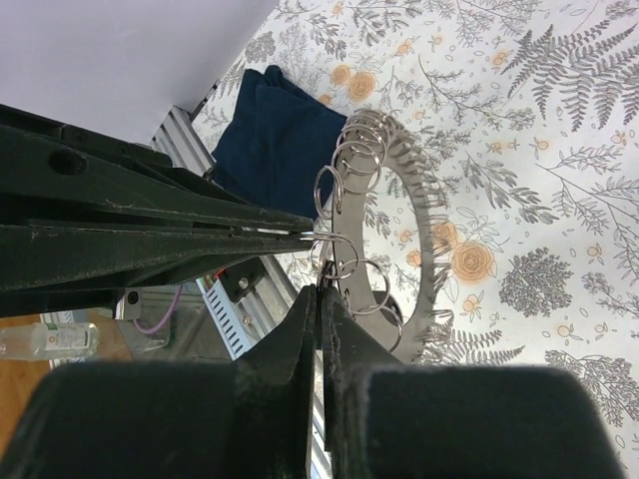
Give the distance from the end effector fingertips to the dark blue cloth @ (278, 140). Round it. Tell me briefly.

Something like 39 centimetres.

